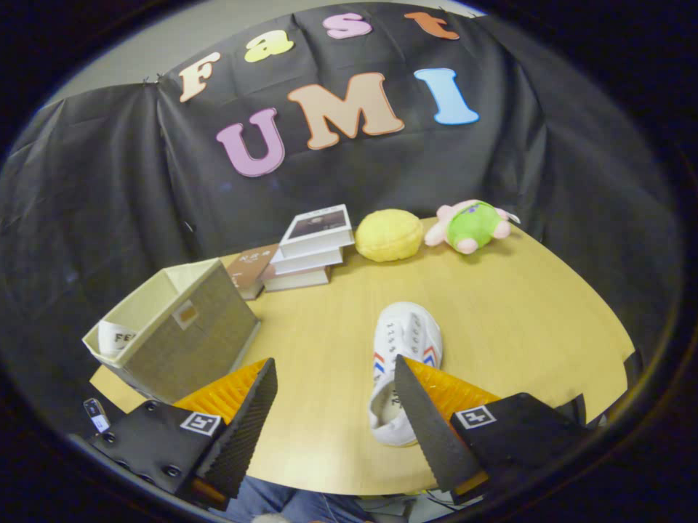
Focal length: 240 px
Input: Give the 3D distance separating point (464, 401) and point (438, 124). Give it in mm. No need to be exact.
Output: A straight line from point (464, 401) to point (438, 124) would be 978 mm long.
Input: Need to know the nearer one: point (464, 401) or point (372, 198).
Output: Of the two, point (464, 401) and point (372, 198), the one nearest the camera is point (464, 401).
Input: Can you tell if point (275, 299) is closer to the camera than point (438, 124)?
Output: yes
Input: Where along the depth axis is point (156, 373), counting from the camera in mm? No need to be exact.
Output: The estimated depth of point (156, 373) from the camera is 189 mm.
